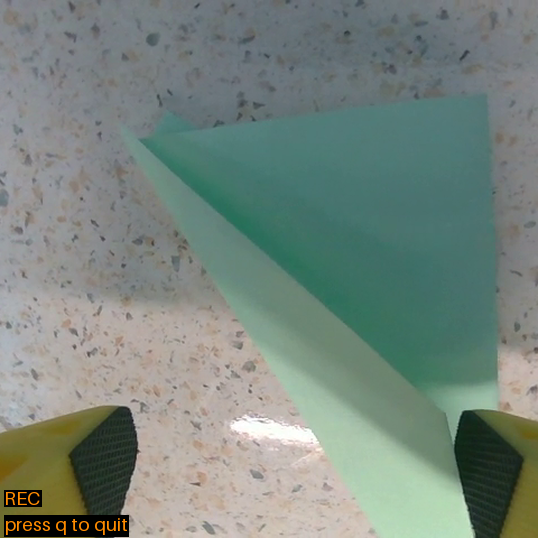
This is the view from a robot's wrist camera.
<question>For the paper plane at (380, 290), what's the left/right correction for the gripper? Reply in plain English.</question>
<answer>Something like 2.2 centimetres right.</answer>
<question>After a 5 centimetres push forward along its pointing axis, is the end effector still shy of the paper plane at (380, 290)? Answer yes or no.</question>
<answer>No</answer>
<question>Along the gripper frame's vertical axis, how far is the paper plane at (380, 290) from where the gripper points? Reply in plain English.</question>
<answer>Jog 1.7 centimetres up.</answer>
